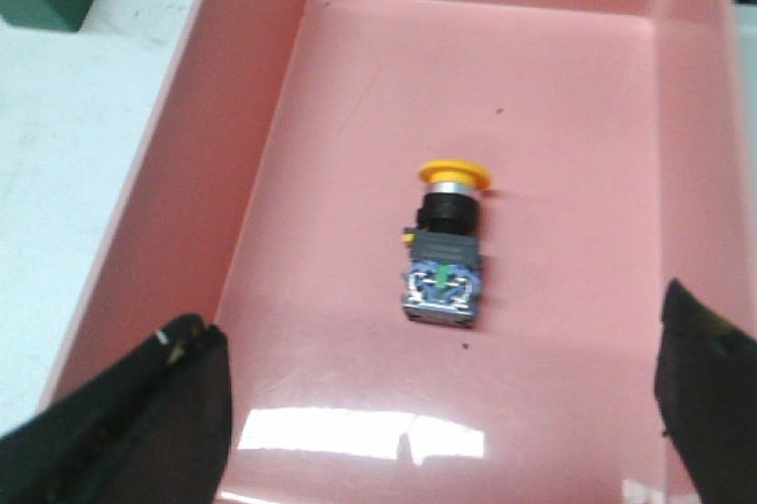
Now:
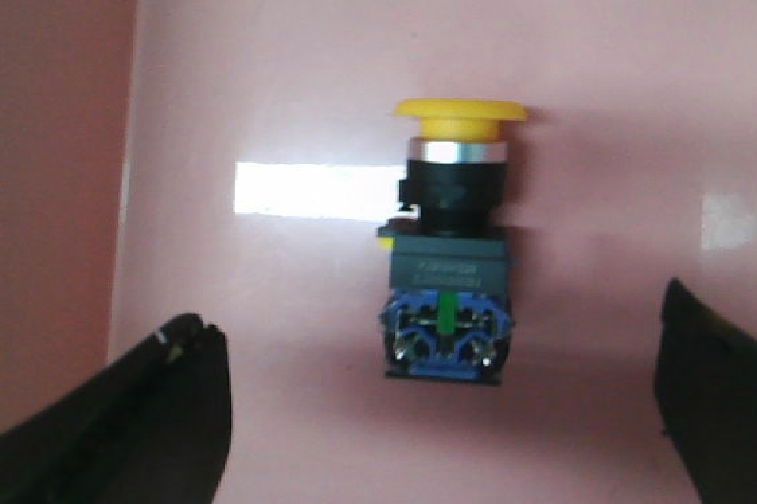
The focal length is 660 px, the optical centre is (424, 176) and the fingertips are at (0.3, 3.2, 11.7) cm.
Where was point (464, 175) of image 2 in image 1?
[457, 200]
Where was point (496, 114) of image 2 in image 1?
[477, 170]
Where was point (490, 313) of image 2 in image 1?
[467, 277]
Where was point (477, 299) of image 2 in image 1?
[460, 268]
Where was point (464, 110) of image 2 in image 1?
[458, 164]
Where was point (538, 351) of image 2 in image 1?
[497, 327]
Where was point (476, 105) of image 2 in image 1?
[466, 163]
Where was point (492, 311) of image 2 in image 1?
[468, 276]
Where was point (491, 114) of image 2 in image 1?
[474, 169]
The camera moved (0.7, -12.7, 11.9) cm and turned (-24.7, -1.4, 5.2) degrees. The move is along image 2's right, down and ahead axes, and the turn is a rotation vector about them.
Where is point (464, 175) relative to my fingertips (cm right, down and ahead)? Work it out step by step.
In image 1: (457, 200)
Lens distortion: small
With the camera's turn undone = (457, 200) rotated by (24.7, 1.4, -5.2) degrees = (465, -103)
Disparity in y = -103 - 175 = -278 px
Pixels from centre = -103 - 176 = -279 px
Depth = (focal length × move down - pixels from centre × move ahead) / disparity = (660 × (-12.7) - (-279) × 11.9) / (-278) = (-8382 - (-3320.1)) / (-278) = -5061.9 / (-278) = 18.2 cm
Right of the camera = (x - centre x) × depth / focal length = (464 - 424) × 18.2 / 660 = 1.1 cm
Down from the camera = (y - centre y) × depth / focal length = (175 - 176) × 18.2 / 660 = 0.0 cm
From the fingertips = (right, down, depth) - fingertips = (1.1, 0.0, 18.2) - (0.3, 3.2, 11.7) = (0.8, -3.2, 6.5) cm
Is that point where the fingertips would close? no
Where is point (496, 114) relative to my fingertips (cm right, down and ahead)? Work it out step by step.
In image 1: (477, 170)
Lens distortion: small
With the camera's turn undone = (477, 170) rotated by (24.7, 1.4, -5.2) degrees = (485, -141)
Disparity in y = -141 - 114 = -255 px
Pixels from centre = -141 - 176 = -317 px
Depth = (focal length × move down - pixels from centre × move ahead) / disparity = (660 × (-12.7) - (-317) × 11.9) / (-255) = (-8382 - (-3772.3)) / (-255) = -4609.7 / (-255) = 18.1 cm
Right of the camera = (x - centre x) × depth / focal length = (496 - 424) × 18.1 / 660 = 2.0 cm
Down from the camera = (y - centre y) × depth / focal length = (114 - 176) × 18.1 / 660 = -1.7 cm
From the fingertips = (right, down, depth) - fingertips = (2.0, -1.7, 18.1) - (0.3, 3.2, 11.7) = (1.7, -4.9, 6.4) cm
Is that point where the fingertips would close? no
